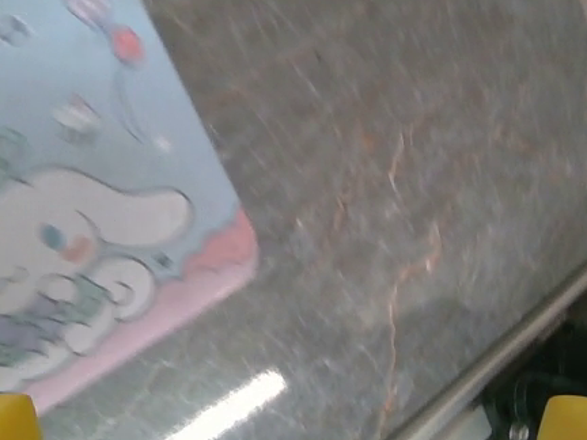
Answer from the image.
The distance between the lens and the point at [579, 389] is 36.3 cm.
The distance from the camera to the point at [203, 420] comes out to 25.8 cm.
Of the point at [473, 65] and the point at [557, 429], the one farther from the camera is the point at [473, 65].
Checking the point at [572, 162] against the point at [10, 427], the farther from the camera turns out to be the point at [572, 162].
